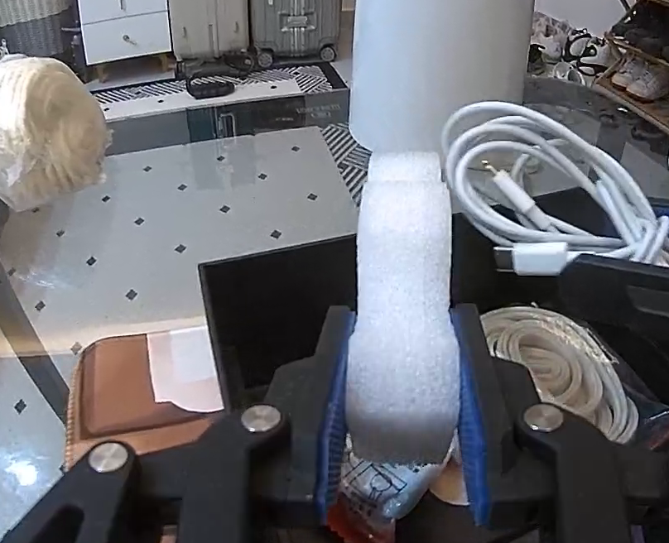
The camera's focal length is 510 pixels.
<question>Between the spot at pixel 156,228 and the spot at pixel 177,135, which is at greater depth?</question>
<answer>The spot at pixel 177,135, by depth.</answer>
<question>In three-dimensional space, how far apart are the spot at pixel 344,134 and the spot at pixel 177,135? (in m)</question>
<answer>The distance is about 0.146 m.</answer>
<question>From the spot at pixel 625,375, how far is the spot at pixel 156,228? (in m)</question>
<answer>Looks like 0.278 m.</answer>
<question>How much extra depth does the spot at pixel 64,93 have over the spot at pixel 625,375? (in m)</question>
<answer>Roughly 0.131 m.</answer>
